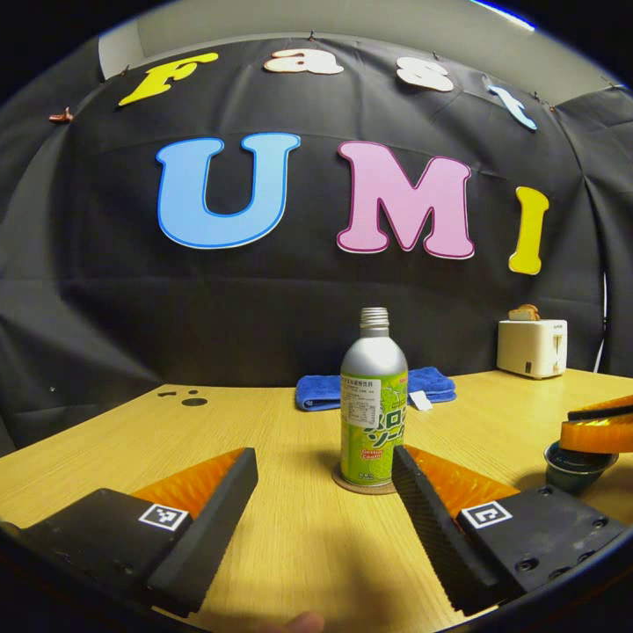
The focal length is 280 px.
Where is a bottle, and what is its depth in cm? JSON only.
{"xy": [372, 370], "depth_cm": 23.1}
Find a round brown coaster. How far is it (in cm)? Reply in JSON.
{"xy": [383, 489], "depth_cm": 22.5}
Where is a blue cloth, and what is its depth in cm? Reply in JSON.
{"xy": [317, 388], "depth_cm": 54.3}
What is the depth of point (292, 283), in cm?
57.2
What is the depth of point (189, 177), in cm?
47.8
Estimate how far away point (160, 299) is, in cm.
53.1
